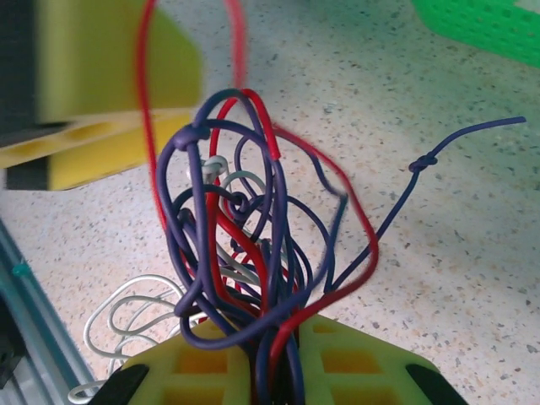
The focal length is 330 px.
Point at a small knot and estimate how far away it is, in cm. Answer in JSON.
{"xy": [426, 160], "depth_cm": 18.4}
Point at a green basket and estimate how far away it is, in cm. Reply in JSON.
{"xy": [516, 40], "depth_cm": 14.9}
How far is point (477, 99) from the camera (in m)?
0.18
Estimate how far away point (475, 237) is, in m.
0.17
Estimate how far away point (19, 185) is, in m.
0.13
